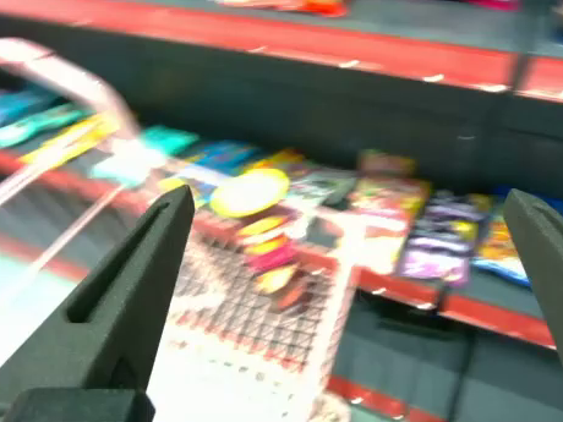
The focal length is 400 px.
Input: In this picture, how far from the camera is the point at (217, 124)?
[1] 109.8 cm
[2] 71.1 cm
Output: [1] 109.8 cm
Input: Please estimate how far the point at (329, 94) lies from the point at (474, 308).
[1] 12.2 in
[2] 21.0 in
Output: [2] 21.0 in
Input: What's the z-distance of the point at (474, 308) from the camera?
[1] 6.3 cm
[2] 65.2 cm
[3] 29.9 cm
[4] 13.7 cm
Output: [2] 65.2 cm
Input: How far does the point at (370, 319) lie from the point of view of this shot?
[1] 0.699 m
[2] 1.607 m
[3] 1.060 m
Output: [3] 1.060 m
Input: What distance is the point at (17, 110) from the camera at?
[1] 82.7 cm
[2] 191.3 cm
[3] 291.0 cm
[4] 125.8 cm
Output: [4] 125.8 cm
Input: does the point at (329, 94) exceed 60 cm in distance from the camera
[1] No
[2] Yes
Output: [2] Yes
